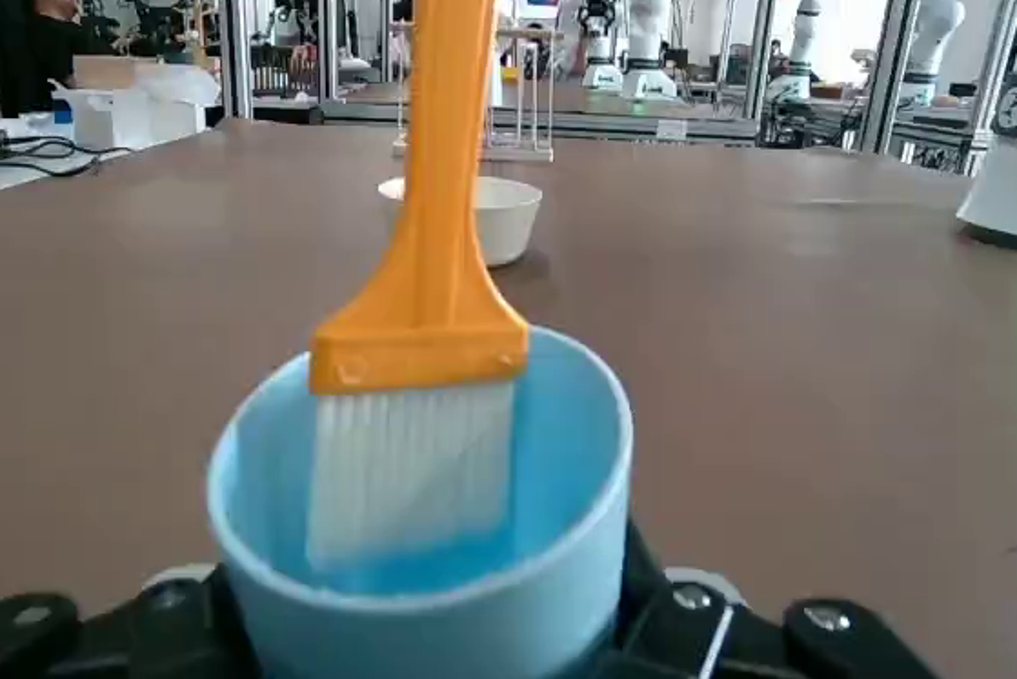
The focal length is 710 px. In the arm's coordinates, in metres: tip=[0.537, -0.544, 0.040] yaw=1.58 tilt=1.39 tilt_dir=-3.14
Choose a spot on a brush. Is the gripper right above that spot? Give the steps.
Brush: at (433, 204)
Where the gripper would land: (454, 676)
Offset right in the picture ~ -0.003 m
Offset up in the picture ~ -0.025 m, ignoring height (the point only appears above the landing spot because of the viewpoint)
Picture right, in the arm's axes = (cos(yaw), sin(yaw)) = (cos(1.58), sin(1.58)) = (-0.009, 1.000)
Picture up, in the arm's axes = (-sin(yaw), cos(yaw)) = (-1.000, -0.009)
Move = offset right * picture right + offset up * picture up = -0.003 * (-0.009, 1.000) + (-0.025) * (-1.000, -0.009) = (0.025, -0.003) m
Goal = tip + move = (0.537, -0.544) + (0.025, -0.003) = (0.562, -0.547) m
Distance to move = sqrt(0.025**2 + (-0.003)**2) = 0.025 m
Lined up (within 0.02 m)? 0.025 >= 0.02, so no
